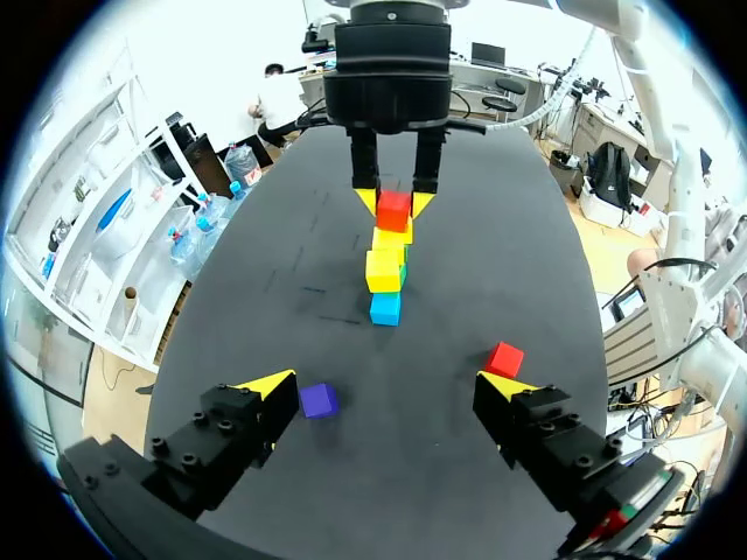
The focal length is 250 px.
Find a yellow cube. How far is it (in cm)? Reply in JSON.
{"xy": [382, 263], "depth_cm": 22.6}
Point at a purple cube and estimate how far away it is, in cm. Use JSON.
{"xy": [318, 397], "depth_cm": 22.4}
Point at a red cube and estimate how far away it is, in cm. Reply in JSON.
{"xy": [504, 362], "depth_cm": 22.3}
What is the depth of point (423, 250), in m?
0.34
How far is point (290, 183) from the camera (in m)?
0.47
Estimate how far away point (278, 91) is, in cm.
122.1
